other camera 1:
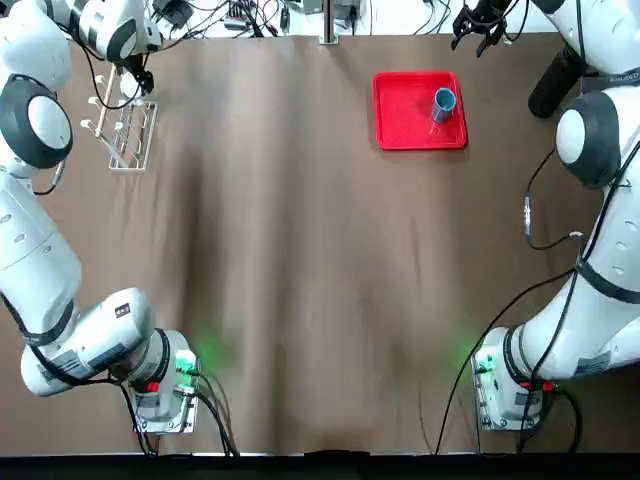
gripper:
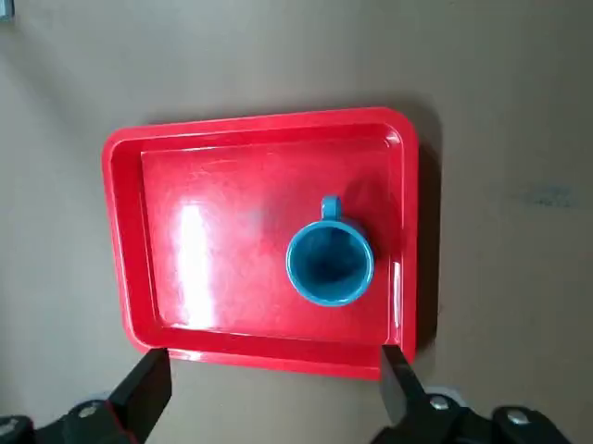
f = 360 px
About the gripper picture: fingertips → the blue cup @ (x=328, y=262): 221 millimeters
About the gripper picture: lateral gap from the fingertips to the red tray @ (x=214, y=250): 88 millimeters to the left
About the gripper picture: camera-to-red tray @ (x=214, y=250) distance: 411 millimeters
